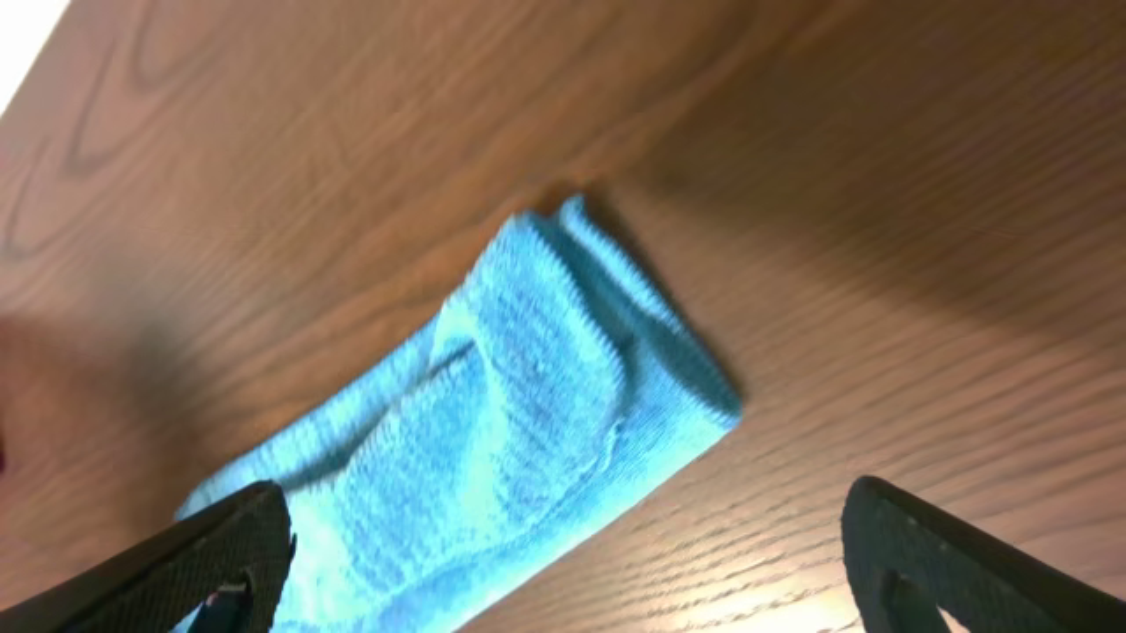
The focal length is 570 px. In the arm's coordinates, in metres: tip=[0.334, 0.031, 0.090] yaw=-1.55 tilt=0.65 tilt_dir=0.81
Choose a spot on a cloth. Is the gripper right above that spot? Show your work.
Cloth: at (553, 396)
Going straight down, the gripper lands at: (692, 436)
Gap right in the image ≈ -0.045 m
Gap up in the image ≈ 0.009 m
Image right, in the arm's axes = (cos(yaw), sin(yaw)) = (cos(-1.55), sin(-1.55)) = (0.021, -1.000)
Image up, in the arm's axes = (-sin(yaw), cos(yaw)) = (1.000, 0.021)
Move = gap right × image right + gap up × image up = -0.045 × (0.021, -1.000) + 0.009 × (1.000, 0.021) = (0.008, 0.045) m
New position = tip + move = (0.334, 0.031) + (0.008, 0.045) = (0.342, 0.076) m
Distance to move = √(0.008² + 0.045²) = 0.046 m
Lined up (within 0.02 m)? 0.046 ≥ 0.02, so no
